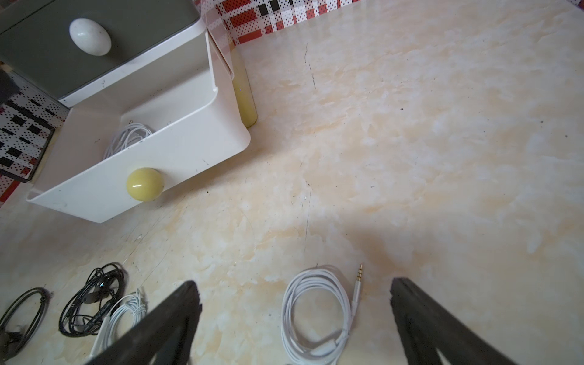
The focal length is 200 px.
<question>Is the glossy round knob at (x=90, y=37) closest to the right or left edge of the photo?</question>
<answer>Left</answer>
<question>If this image were rotated 180 degrees, which side of the yellow knob at (x=144, y=183) would the gripper be on, left or right?</question>
<answer>Left</answer>
<question>After turning the picture upside down, would the glossy round knob at (x=90, y=37) end up nearer the bottom edge than the yellow knob at (x=144, y=183)?</question>
<answer>Yes</answer>
<question>If the camera pans left, will the yellow knob at (x=144, y=183) drift toward the middle of the frame?</question>
<answer>Yes</answer>
<question>Which side of the photo, top or bottom, should a crop start from so that the yellow knob at (x=144, y=183) disappears before the glossy round knob at (x=90, y=37)?</question>
<answer>Bottom</answer>
